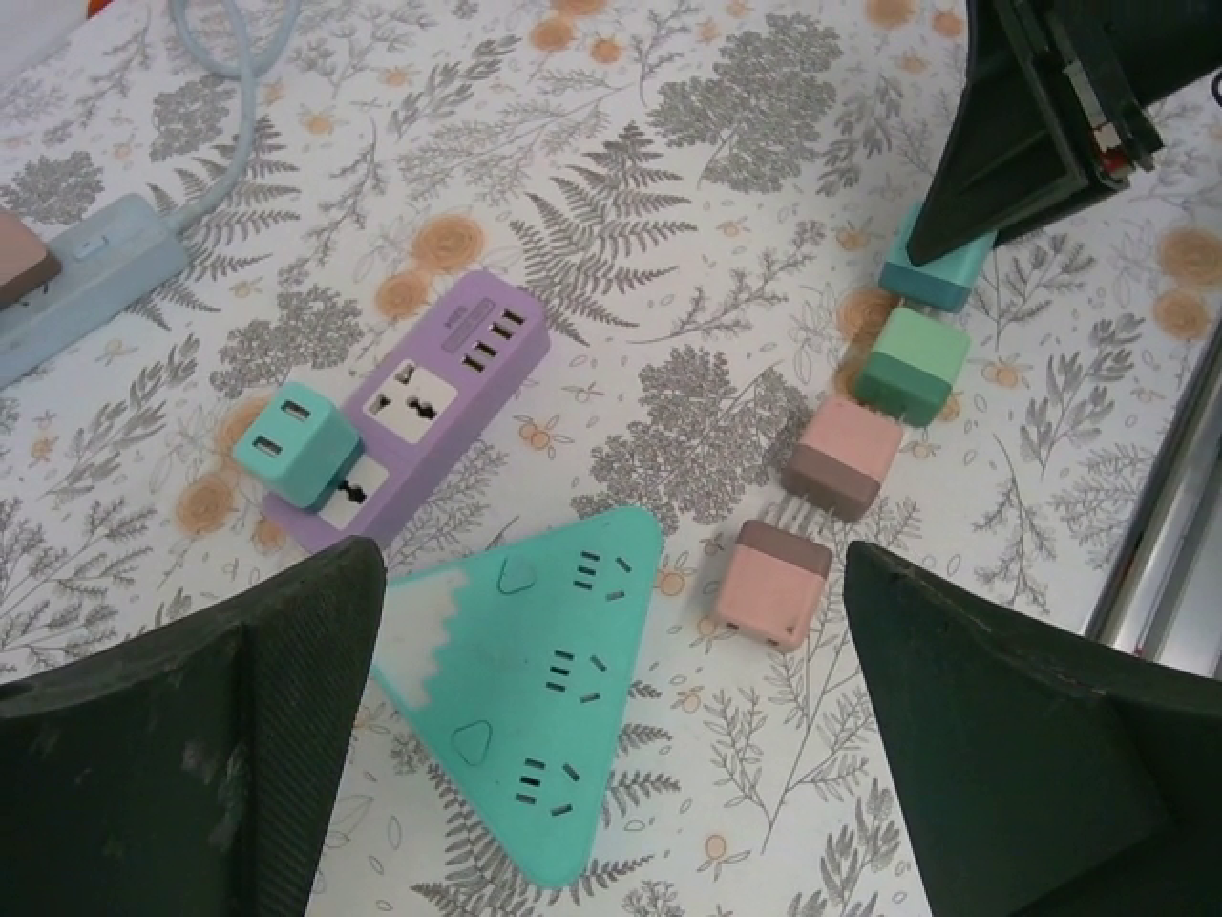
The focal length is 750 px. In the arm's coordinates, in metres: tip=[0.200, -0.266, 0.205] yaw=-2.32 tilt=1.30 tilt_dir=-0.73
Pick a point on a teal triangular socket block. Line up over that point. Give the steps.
Teal triangular socket block: at (545, 698)
Going straight down, the gripper lands at: (630, 680)
Error right in the picture ~ -0.033 m
Error up in the picture ~ -0.007 m
Picture right, in the arm's axes = (cos(yaw), sin(yaw)) = (cos(-2.32), sin(-2.32)) = (-0.681, -0.732)
Picture up, in the arm's axes = (-sin(yaw), cos(yaw)) = (0.732, -0.681)
Move = error right * picture right + error up * picture up = -0.033 * (-0.681, -0.732) + (-0.007) * (0.732, -0.681) = (0.017, 0.029) m
New position = tip + move = (0.200, -0.266) + (0.017, 0.029) = (0.217, -0.237) m
Length of the move = sqrt(0.017**2 + 0.029**2) = 0.034 m
Lined up before moving (within 0.02 m)? 0.034 >= 0.02, so no
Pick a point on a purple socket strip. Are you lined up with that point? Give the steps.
Purple socket strip: at (430, 392)
Going straight down, the gripper lands at: (630, 680)
Error right in the picture ~ -0.094 m
Error up in the picture ~ 0.130 m
Picture right, in the arm's axes = (cos(yaw), sin(yaw)) = (cos(-2.32), sin(-2.32)) = (-0.681, -0.732)
Picture up, in the arm's axes = (-sin(yaw), cos(yaw)) = (0.732, -0.681)
Move = error right * picture right + error up * picture up = -0.094 * (-0.681, -0.732) + 0.130 * (0.732, -0.681) = (0.159, -0.020) m
New position = tip + move = (0.200, -0.266) + (0.159, -0.020) = (0.359, -0.286) m
Length of the move = sqrt(0.159**2 + (-0.020)**2) = 0.160 m
Lined up (within 0.02 m)? 0.160 >= 0.02, so no
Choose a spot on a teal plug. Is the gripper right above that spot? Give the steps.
Teal plug: at (296, 444)
Going straight down, the gripper lands at: (630, 680)
Error right in the picture ~ -0.129 m
Error up in the picture ~ 0.082 m
Picture right, in the arm's axes = (cos(yaw), sin(yaw)) = (cos(-2.32), sin(-2.32)) = (-0.681, -0.732)
Picture up, in the arm's axes = (-sin(yaw), cos(yaw)) = (0.732, -0.681)
Move = error right * picture right + error up * picture up = -0.129 * (-0.681, -0.732) + 0.082 * (0.732, -0.681) = (0.148, 0.039) m
New position = tip + move = (0.200, -0.266) + (0.148, 0.039) = (0.348, -0.227) m
Length of the move = sqrt(0.148**2 + 0.039**2) = 0.153 m
Lined up (within 0.02 m)? 0.153 >= 0.02, so no
